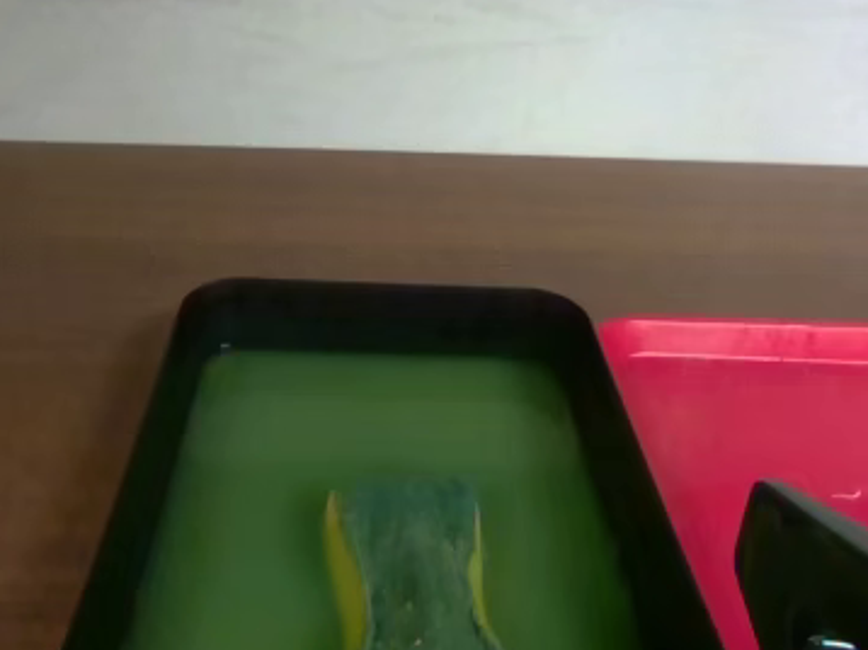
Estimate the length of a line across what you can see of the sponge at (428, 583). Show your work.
Actual span: about 4.7 cm
Edge pixels: (336, 595), (481, 577)
Span in pixels = sqrt((481 - 336)^2 + (595 - 577)^2) = 146 px
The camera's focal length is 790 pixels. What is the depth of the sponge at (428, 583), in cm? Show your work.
Distance = focal length * actual span / span in pixels = 790 * 4.7 / 146 = 25.4 cm
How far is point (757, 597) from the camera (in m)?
0.090
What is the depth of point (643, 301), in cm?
45.2
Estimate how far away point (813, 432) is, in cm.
35.9
